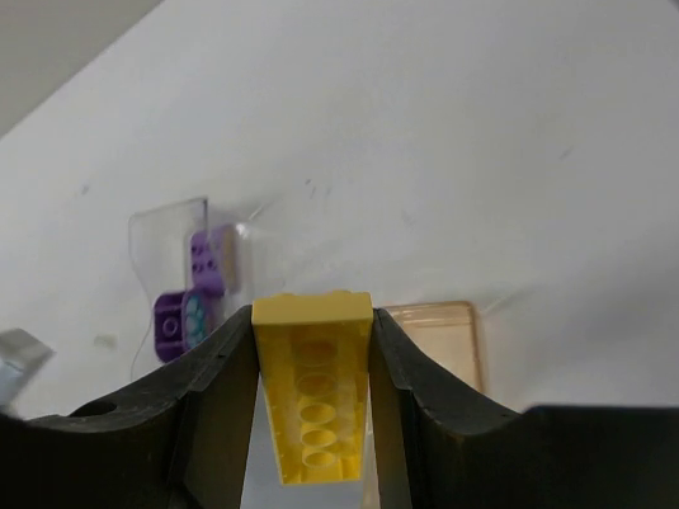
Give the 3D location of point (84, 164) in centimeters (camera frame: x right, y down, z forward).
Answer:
(-28.0, -9.9, 54.0)

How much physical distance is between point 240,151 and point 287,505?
30.6 centimetres

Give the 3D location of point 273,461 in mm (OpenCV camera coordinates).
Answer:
(-53, 166, 398)

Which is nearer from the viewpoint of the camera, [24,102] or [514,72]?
[514,72]

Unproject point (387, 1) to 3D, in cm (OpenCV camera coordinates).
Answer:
(4.2, -21.9, 43.0)

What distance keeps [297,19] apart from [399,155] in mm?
176

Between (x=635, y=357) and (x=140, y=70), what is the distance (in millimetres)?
528

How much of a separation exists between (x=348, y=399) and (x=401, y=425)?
7.8 centimetres

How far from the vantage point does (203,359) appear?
101 millimetres

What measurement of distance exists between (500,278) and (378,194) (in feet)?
0.38

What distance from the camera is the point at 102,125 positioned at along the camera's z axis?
0.54 metres

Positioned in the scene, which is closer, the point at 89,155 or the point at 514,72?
the point at 514,72

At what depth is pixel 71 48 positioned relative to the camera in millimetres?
545

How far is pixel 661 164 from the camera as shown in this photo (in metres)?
0.33

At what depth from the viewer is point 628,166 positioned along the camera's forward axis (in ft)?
1.11

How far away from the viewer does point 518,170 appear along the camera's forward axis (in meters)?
0.36

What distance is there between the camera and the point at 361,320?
128 millimetres

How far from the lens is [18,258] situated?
1.823 ft

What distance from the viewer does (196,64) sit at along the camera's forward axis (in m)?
0.50

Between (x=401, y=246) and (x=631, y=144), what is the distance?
0.569 ft

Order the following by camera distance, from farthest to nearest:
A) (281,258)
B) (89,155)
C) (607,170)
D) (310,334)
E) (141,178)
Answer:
1. (89,155)
2. (141,178)
3. (281,258)
4. (607,170)
5. (310,334)

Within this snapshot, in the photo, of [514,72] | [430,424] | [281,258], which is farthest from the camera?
[281,258]
